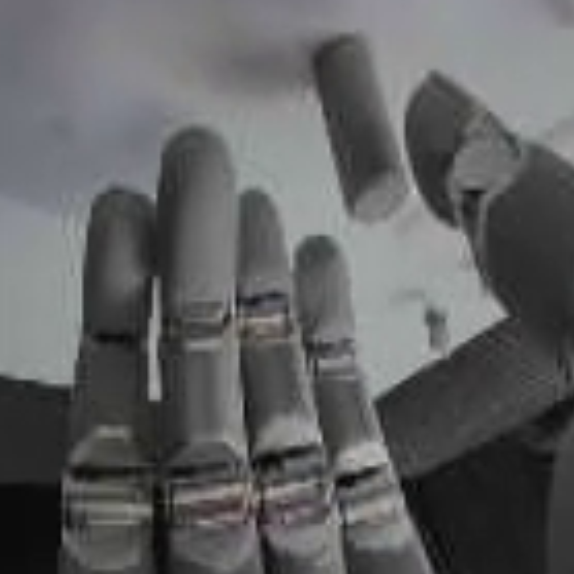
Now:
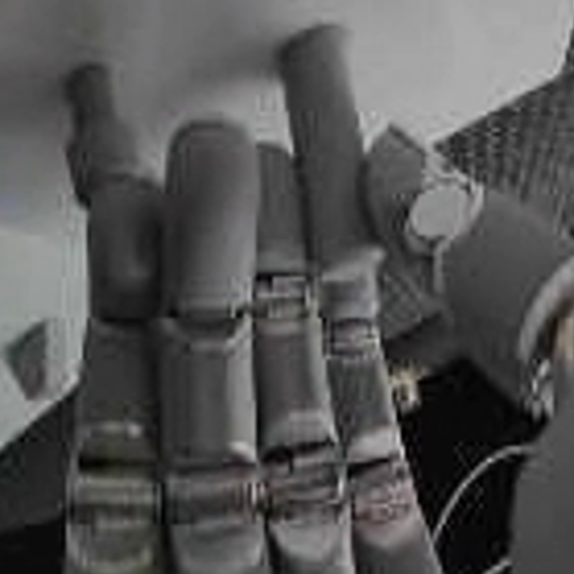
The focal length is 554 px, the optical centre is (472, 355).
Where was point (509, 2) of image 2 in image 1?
out of view
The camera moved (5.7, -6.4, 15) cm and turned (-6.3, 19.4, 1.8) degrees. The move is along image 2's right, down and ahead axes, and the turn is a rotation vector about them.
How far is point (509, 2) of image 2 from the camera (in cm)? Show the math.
In image 1: out of view, so can't triangulate
Depth ≈ 15.2 cm
